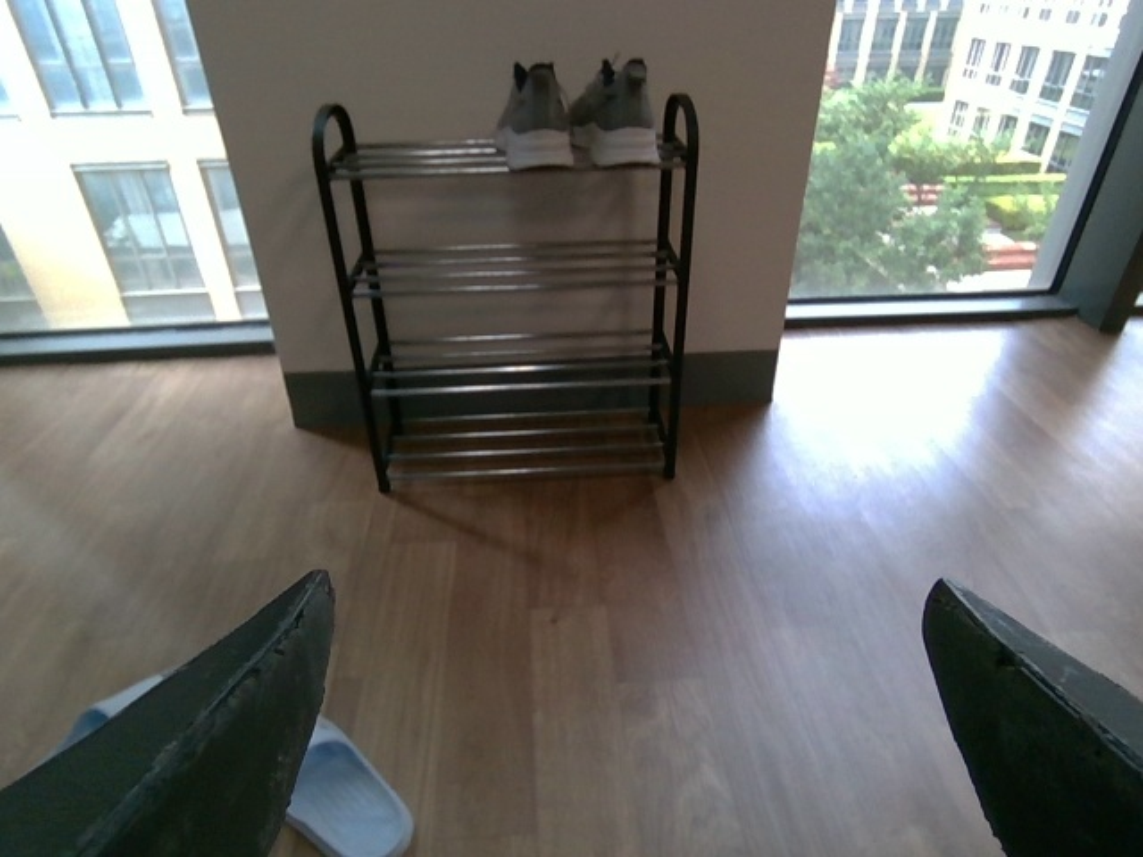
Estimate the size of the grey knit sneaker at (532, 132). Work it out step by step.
Real span ≈ 11.9 cm
Endpoints: (527, 69), (535, 167)
Span in the image = √((535 − 527)² + (167 − 69)²) = 98 px
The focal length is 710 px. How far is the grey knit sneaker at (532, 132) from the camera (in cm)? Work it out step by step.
Depth = focal length × real span ÷ span in the image = 710 × 11.9 ÷ 98 = 86.2 cm
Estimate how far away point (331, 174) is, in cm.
89.2
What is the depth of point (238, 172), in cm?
103.0
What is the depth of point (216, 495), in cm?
105.6
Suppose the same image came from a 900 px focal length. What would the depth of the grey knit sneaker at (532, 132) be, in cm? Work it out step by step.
Depth = focal length × real span ÷ span in the image = 900 × 11.9 ÷ 98 = 109.3 cm
